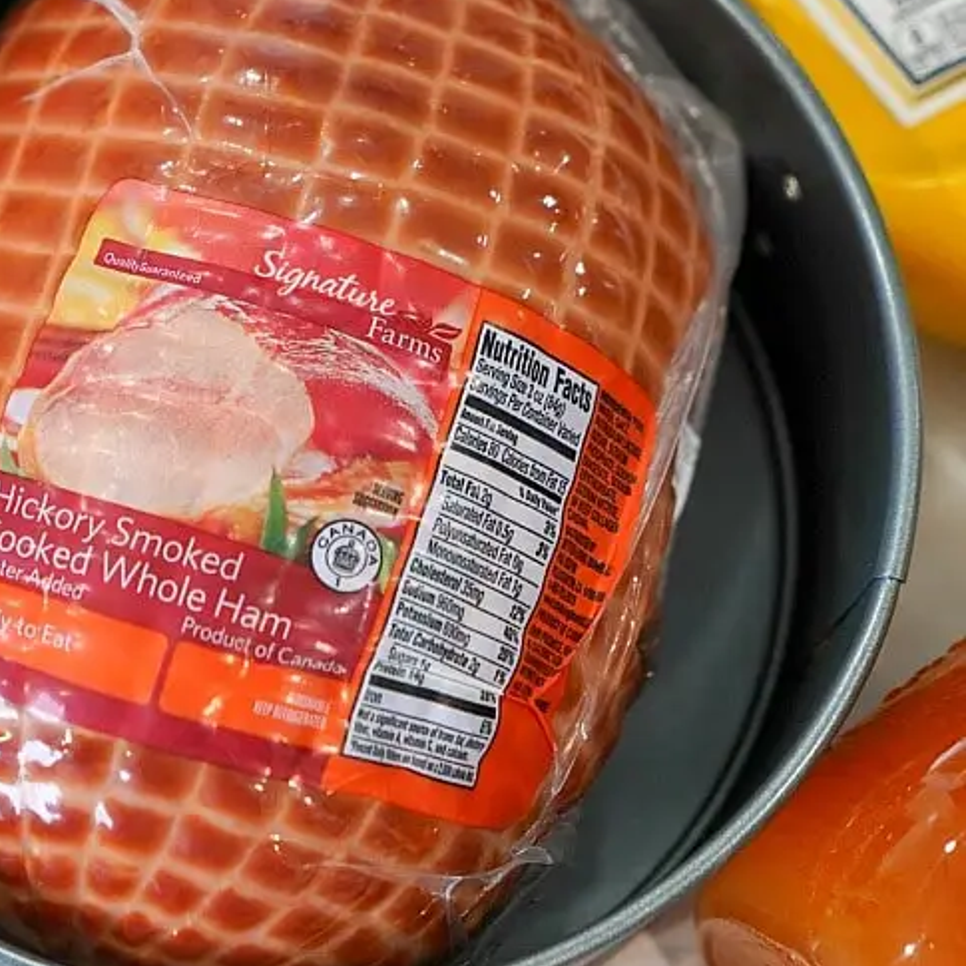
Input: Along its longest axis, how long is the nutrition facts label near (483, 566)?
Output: Roughly 0.063 meters at its longest.
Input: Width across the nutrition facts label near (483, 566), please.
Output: About 0.025 meters across.
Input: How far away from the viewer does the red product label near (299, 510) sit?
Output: About 0.436 meters.
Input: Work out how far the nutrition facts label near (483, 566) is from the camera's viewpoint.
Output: About 0.444 meters from the camera.
